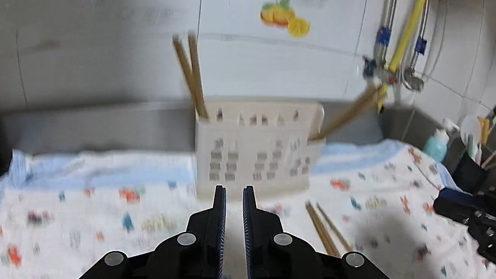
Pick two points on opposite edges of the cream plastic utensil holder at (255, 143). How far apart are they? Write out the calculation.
Physical size ≈ 14.4 cm
Opposite edges: (259, 195), (261, 101)
Apparent size = √((261 - 259)² + (195 - 101)²) = 94 px
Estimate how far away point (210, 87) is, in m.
0.402
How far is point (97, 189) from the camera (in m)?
0.332
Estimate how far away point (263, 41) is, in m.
0.382
